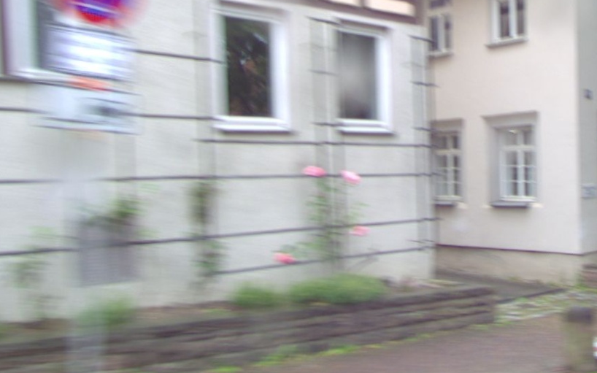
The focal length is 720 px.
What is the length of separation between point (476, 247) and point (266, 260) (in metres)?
5.98

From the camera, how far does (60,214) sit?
6.40m

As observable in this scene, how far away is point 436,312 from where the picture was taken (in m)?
7.49

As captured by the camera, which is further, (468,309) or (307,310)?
(468,309)

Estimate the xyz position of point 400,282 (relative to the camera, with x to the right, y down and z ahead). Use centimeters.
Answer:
(115, 104, 810)

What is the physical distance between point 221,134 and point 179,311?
5.47 feet

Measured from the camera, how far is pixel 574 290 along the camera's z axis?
10.3m

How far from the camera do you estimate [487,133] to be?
12.2 metres

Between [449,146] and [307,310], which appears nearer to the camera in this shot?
[307,310]

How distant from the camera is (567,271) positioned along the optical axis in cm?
1079

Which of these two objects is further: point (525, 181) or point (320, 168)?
point (525, 181)

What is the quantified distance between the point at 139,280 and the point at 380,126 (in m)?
3.35

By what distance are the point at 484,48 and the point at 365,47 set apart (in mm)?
3491

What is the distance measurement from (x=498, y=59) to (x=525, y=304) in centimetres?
435

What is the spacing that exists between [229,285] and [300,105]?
1.96 meters

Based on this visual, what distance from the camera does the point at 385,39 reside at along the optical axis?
868 cm

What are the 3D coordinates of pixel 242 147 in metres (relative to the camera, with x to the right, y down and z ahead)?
(-0.52, -0.37, 7.37)

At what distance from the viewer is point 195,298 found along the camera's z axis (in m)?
7.02

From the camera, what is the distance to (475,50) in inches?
484

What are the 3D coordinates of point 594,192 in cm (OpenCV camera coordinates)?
(458, 8, 1069)

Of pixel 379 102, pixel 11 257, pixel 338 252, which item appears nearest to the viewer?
pixel 11 257

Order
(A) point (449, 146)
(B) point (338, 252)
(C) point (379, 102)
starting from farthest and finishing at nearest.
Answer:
(A) point (449, 146), (C) point (379, 102), (B) point (338, 252)

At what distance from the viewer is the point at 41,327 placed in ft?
19.6
